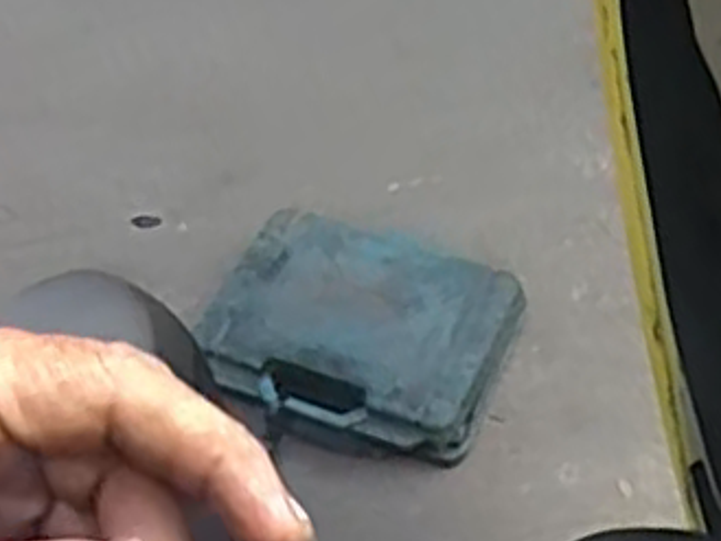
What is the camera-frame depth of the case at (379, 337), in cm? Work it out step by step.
Edge pixels: (213, 295), (490, 394)
Physical span across the line of sight ≈ 25.1 cm
Apparent span = √((490 − 213)² + (394 − 295)²) = 294 px
Focal length ≈ 1290 px
Distance from the camera = focal length × physical span ÷ apparent span = 1290 × 25.1 ÷ 294 = 110.1 cm
